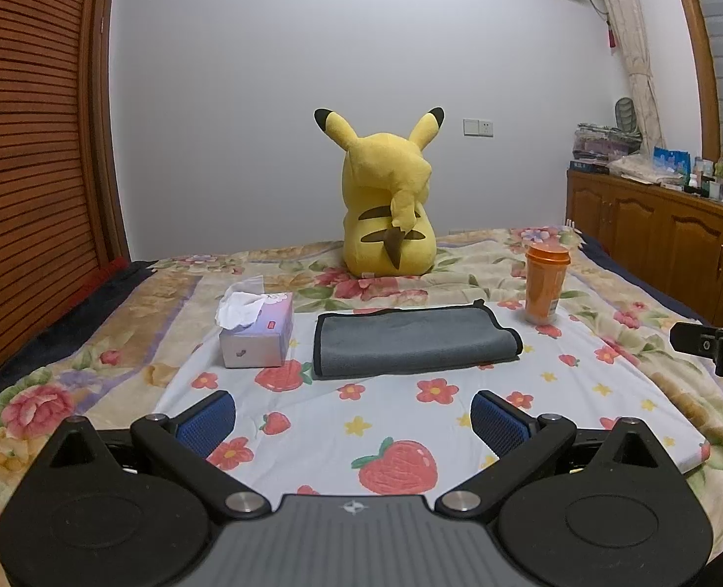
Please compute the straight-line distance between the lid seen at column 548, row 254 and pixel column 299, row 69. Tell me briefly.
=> I get 152.4 centimetres.
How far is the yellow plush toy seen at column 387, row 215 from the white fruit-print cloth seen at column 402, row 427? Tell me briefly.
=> Roughly 55.6 centimetres in a straight line.
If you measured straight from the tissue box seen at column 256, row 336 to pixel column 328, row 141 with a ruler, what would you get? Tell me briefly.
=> Looks like 141.8 centimetres.
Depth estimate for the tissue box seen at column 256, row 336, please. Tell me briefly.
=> I'd say 47.5 centimetres.
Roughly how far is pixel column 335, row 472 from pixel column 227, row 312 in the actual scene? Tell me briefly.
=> Straight line: 28.5 centimetres.
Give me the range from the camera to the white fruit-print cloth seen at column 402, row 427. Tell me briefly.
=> Estimated at 37.2 centimetres.
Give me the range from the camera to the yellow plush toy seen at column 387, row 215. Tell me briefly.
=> Around 82.6 centimetres.
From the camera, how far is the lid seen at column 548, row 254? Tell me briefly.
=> 53.4 centimetres from the camera.
